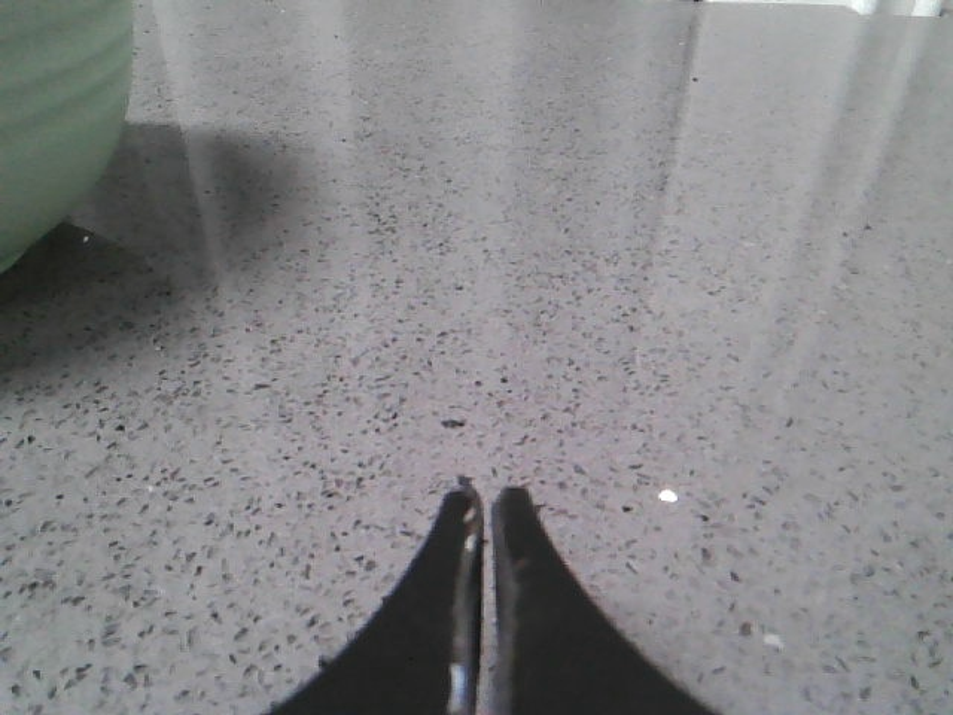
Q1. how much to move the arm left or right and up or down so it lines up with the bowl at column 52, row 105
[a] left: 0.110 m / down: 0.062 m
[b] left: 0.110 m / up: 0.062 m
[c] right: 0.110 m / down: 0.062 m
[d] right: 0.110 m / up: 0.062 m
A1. b

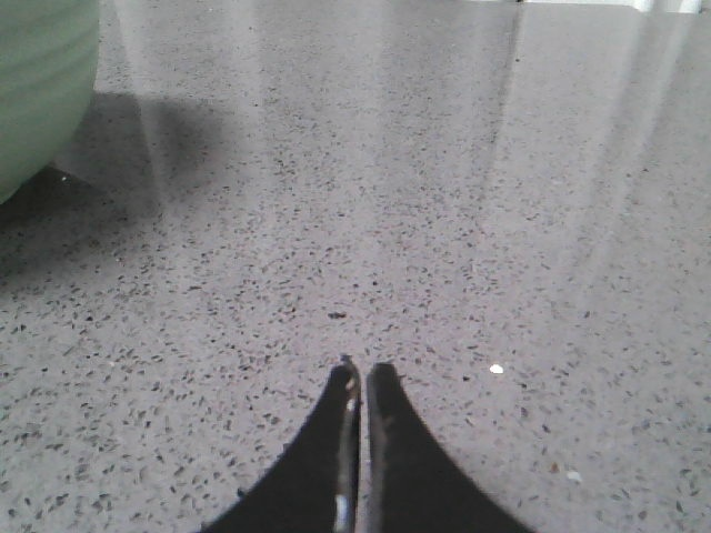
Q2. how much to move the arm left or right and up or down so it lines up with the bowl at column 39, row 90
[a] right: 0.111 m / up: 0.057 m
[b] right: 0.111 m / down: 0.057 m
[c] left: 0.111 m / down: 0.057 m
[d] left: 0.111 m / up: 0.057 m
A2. d

